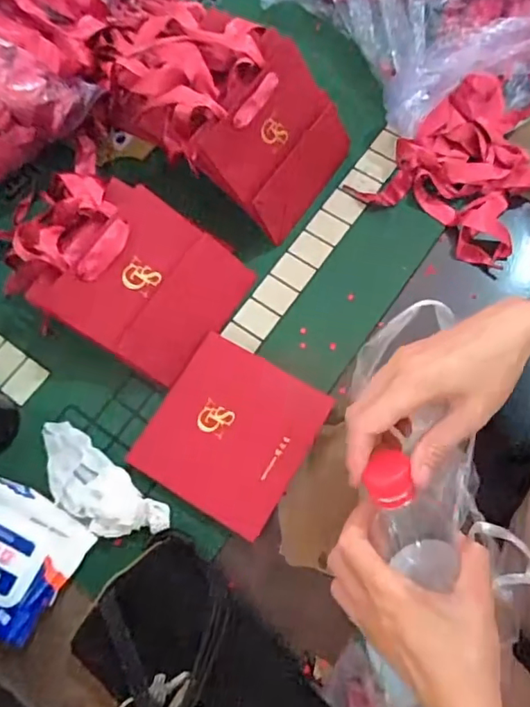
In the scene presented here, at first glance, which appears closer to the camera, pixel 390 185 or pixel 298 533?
pixel 298 533

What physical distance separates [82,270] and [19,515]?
8.44 inches

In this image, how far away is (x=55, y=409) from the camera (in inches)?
21.12

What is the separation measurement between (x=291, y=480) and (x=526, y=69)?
1.562 feet

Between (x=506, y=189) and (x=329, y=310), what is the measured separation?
8.69 inches

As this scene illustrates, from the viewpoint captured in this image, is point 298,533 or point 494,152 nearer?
point 298,533

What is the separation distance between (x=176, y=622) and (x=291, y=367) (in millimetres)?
230

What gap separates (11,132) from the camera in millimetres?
540

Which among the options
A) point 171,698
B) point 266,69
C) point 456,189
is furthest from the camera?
point 456,189

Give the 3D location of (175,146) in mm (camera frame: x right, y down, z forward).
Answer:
(-80, -196, 510)

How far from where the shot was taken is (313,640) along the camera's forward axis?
0.441 m

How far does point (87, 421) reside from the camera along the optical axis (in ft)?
1.735

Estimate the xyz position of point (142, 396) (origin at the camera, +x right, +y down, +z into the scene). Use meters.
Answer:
(-0.111, 0.040, 0.532)

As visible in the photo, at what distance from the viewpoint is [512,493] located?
0.540m

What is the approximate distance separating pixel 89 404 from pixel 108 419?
2.4 cm

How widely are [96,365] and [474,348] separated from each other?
0.367 meters

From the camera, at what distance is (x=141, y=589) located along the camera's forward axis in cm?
44.6

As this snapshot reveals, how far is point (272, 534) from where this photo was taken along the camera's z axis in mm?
467

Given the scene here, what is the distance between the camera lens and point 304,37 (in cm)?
60.8

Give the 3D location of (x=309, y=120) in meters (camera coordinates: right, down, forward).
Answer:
(0.047, -0.232, 0.513)

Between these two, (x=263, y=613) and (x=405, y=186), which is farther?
(x=405, y=186)

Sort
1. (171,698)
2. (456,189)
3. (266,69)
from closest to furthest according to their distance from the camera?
(171,698)
(266,69)
(456,189)

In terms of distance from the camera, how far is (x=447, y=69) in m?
0.477
